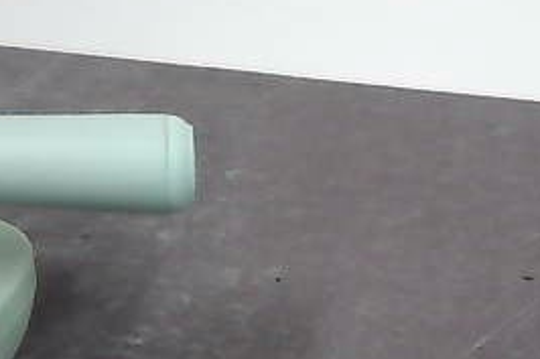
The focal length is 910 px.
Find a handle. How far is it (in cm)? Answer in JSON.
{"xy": [29, 161], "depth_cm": 27.1}
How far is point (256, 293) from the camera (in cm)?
43.0
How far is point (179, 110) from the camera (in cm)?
62.7
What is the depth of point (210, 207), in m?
0.503
